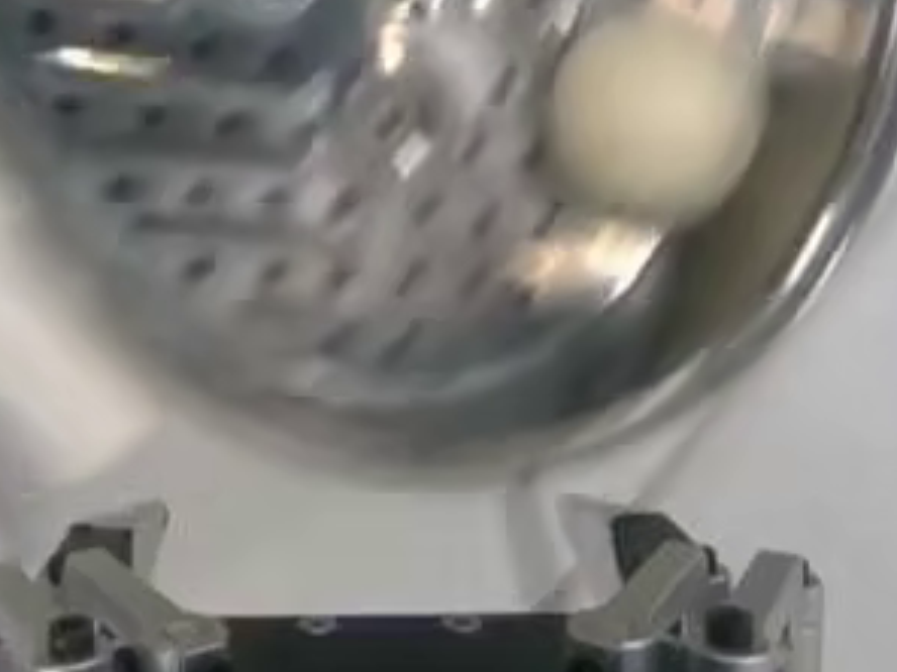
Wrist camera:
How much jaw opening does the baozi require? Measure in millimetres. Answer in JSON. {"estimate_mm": 68}
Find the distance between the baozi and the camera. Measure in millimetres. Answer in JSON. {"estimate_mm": 317}
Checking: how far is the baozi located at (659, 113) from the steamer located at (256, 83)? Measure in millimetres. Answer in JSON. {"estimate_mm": 127}
